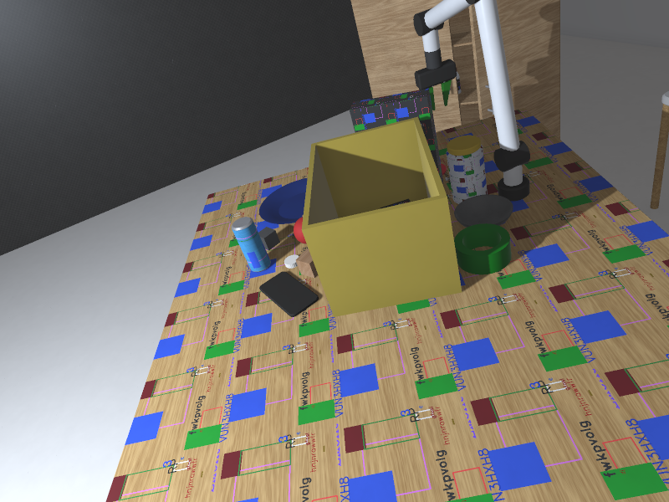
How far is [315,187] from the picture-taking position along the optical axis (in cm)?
104.0

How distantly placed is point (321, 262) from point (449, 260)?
0.239 metres

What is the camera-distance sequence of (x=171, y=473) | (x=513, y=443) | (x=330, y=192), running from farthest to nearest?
(x=330, y=192) > (x=171, y=473) > (x=513, y=443)

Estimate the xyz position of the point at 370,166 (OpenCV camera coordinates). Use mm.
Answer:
(88, -207, 1200)

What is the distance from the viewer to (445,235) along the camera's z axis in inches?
34.40

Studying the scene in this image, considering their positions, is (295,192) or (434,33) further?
(295,192)

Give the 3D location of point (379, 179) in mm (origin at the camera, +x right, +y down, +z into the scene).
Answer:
(112, -179, 1220)

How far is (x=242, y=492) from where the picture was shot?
73.6 centimetres

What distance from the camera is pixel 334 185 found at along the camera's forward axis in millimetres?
1230

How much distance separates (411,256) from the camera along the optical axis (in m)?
0.902

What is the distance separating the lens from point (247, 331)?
102.8 centimetres

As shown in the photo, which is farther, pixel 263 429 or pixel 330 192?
pixel 330 192

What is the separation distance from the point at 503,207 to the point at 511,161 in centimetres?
10.4

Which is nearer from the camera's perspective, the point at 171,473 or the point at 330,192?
the point at 171,473

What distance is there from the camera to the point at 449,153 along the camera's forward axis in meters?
1.130

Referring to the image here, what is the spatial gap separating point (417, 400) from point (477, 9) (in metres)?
0.771

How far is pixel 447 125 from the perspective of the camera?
2.100 m

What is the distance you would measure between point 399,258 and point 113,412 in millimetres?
1444

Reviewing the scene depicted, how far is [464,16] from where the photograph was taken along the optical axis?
1963mm

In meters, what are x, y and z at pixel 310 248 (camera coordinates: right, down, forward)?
(-0.044, -0.005, 0.892)

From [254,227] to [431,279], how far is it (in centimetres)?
44.1

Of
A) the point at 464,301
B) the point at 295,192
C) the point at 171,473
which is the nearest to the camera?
the point at 171,473

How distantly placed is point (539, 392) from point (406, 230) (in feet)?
1.105
